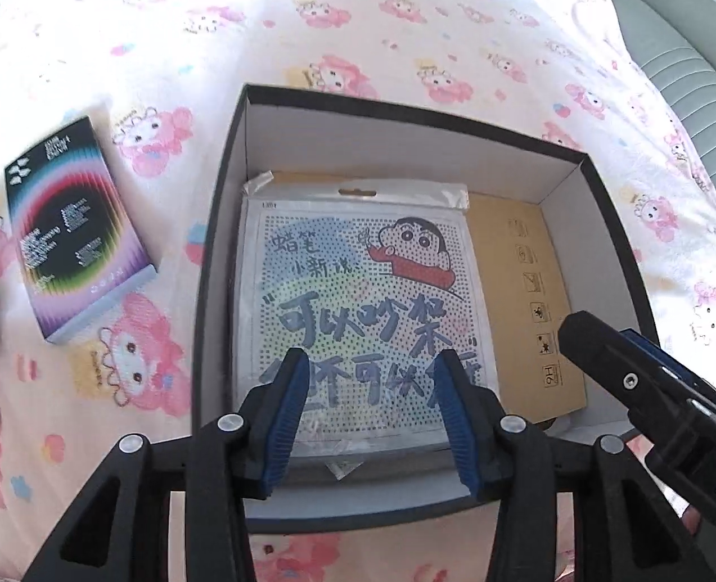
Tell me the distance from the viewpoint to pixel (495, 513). Roughly 23.0 cm.
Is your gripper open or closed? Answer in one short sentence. My gripper is open.
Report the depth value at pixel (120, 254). The camera is 22.1 cm from pixel (120, 254).
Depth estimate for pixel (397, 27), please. Looks like 44.8 cm.
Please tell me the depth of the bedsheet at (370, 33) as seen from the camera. Depth: 42.0 cm.
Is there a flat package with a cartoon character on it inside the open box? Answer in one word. Yes
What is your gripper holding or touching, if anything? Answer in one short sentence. My gripper isn't holding anything.
